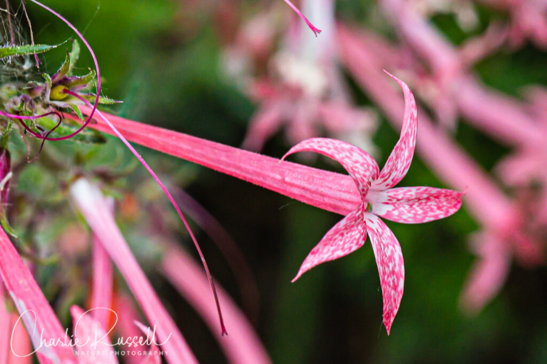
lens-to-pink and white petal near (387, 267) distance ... 2.8 inches
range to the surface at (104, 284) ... 3.6 inches
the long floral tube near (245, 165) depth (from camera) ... 2.9 inches
